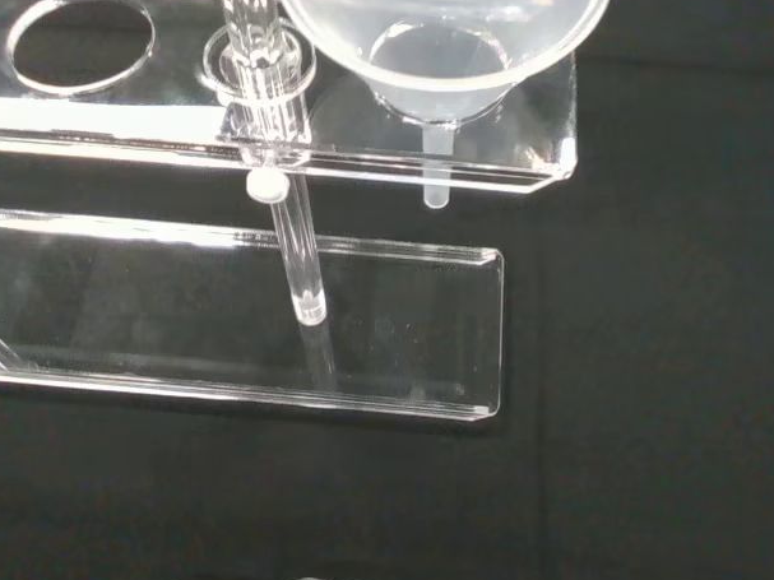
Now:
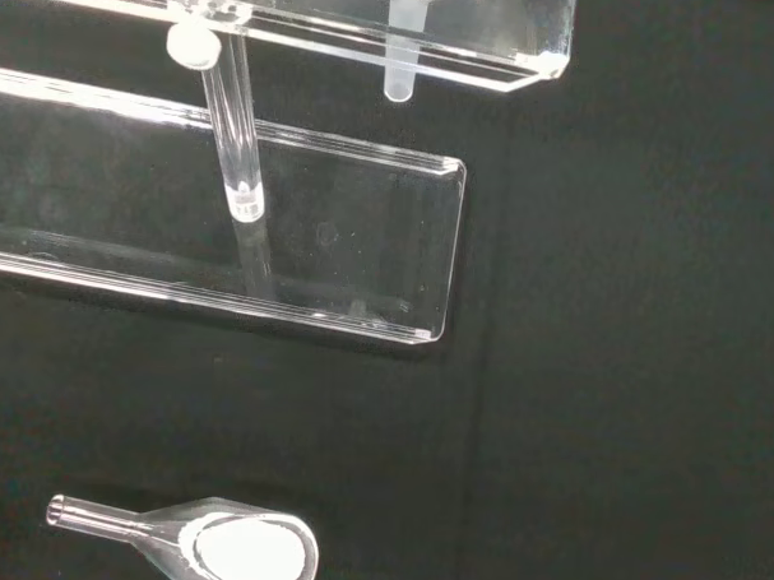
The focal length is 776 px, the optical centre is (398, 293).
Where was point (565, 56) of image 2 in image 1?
[573, 159]
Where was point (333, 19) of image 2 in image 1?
[378, 154]
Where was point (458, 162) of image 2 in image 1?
[495, 251]
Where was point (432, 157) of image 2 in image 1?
[471, 250]
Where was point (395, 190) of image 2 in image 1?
[441, 282]
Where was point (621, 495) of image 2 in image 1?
[687, 547]
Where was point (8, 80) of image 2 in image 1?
[96, 225]
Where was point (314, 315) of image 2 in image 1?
[380, 402]
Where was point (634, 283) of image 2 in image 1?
[673, 345]
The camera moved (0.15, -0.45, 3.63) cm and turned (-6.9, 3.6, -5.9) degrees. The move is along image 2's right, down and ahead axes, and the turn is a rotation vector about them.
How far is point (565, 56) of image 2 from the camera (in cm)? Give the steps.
Same point in image 1: (573, 159)
Lens distortion: small
Without the rotation = (573, 159) rotated by (6.9, -3.6, 5.9) degrees = (544, 79)
Disparity in y = 79 - 56 = 23 px
Pixels from centre = 79 - 293 = -214 px
Depth = (focal length · move down - pixels from centre · move ahead) / disparity = (776 · (-0.45) - (-214) · 3.63) / 23 = (-349.2 - (-776.82)) / 23 = 427.62 / 23 = 18.6 cm
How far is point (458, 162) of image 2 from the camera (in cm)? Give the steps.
Same point in image 1: (495, 251)
Lens distortion: small
Without the rotation = (495, 251) rotated by (6.9, -3.6, 5.9) degrees = (455, 165)
Disparity in x = 455 - 458 = -3 px, too small to triangulate
Depth ≈ 38.7 cm
